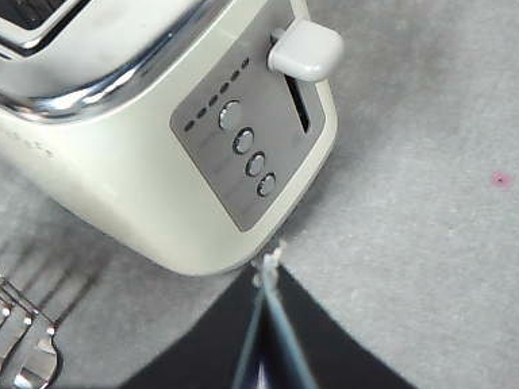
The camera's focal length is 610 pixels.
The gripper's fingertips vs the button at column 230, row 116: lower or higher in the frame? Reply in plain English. The gripper's fingertips are lower in the frame.
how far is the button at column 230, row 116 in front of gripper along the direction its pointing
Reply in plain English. 14.4 centimeters ahead.
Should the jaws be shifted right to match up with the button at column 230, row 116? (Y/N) N.
